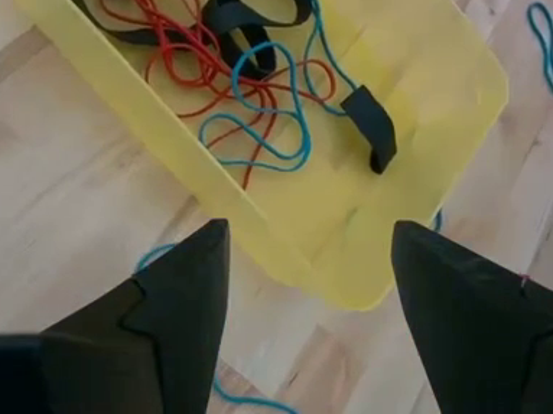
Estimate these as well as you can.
Q1. Euclidean distance, fingertips → the bin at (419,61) (centimetres)? Roughly is fine.
A1. 25

